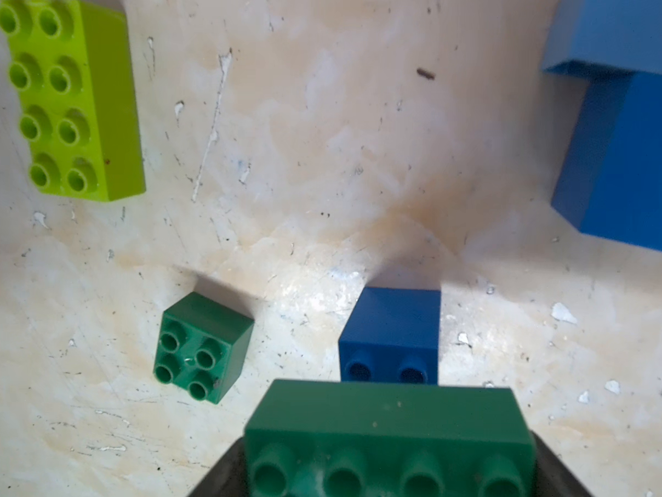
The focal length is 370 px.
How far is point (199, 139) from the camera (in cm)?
14.7
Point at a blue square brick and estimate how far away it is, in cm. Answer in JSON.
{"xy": [391, 335], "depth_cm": 11.7}
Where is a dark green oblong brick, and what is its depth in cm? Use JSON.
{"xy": [391, 423], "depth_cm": 8.1}
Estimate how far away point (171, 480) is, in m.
0.208
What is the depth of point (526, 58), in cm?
11.9
